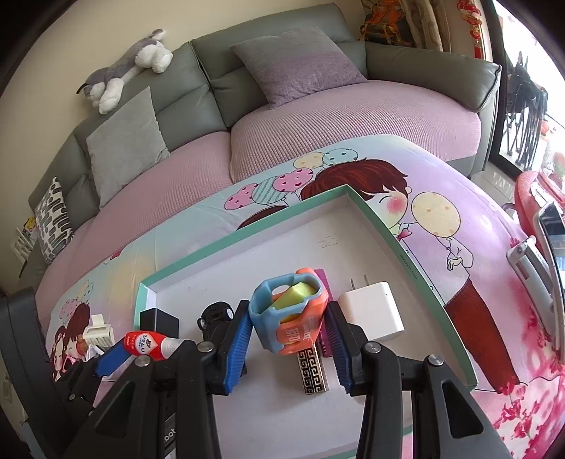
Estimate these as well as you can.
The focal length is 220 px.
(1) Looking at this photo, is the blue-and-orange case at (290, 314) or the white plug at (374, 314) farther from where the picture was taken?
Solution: The white plug
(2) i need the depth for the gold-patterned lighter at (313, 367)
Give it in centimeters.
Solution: 14.0 centimetres
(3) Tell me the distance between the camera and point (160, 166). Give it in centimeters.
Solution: 63.3 centimetres
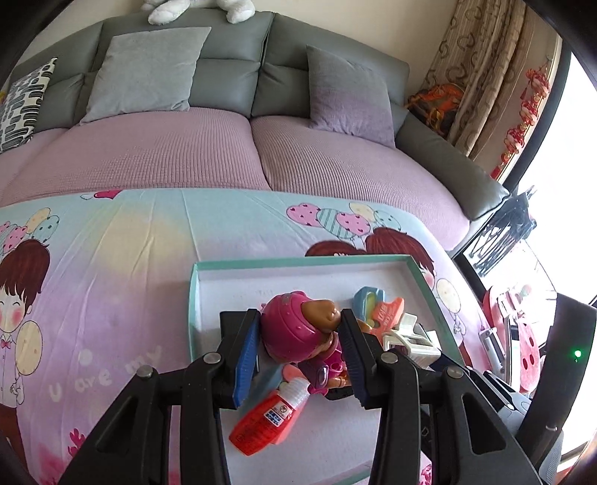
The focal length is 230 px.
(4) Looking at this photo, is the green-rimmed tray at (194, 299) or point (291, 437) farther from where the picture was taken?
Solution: The green-rimmed tray at (194, 299)
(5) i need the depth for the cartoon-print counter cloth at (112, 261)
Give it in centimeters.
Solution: 20.2 centimetres
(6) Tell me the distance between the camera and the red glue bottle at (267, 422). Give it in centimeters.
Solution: 12.8 centimetres
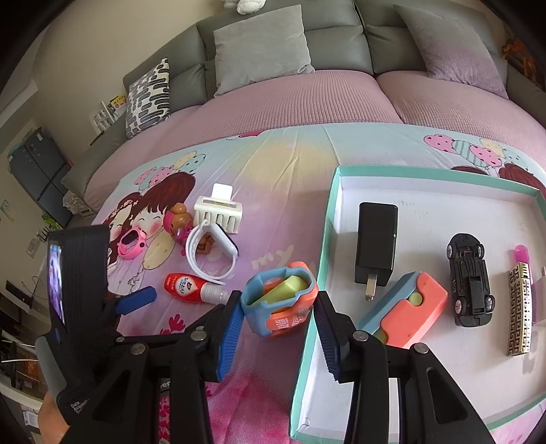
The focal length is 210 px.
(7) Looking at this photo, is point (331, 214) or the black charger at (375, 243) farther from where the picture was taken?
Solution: Point (331, 214)
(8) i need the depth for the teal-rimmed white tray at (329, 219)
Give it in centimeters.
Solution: 17.0 centimetres
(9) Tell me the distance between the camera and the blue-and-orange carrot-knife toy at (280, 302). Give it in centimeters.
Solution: 10.0 centimetres
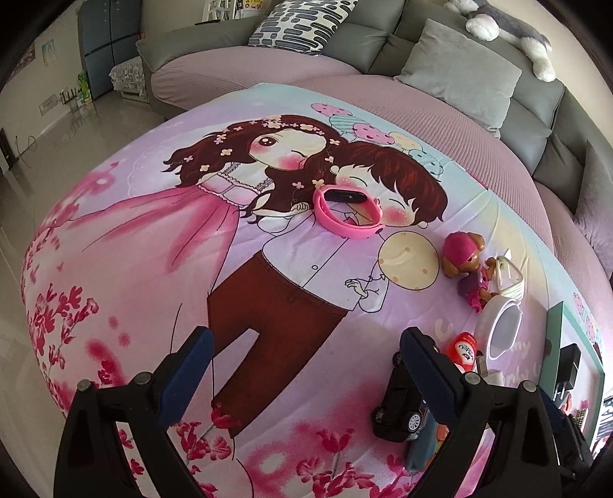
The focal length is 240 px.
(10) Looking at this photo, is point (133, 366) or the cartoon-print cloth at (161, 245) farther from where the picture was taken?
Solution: The cartoon-print cloth at (161, 245)
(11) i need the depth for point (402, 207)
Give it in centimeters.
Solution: 22.4 centimetres
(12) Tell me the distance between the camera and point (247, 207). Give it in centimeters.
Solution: 19.8 centimetres
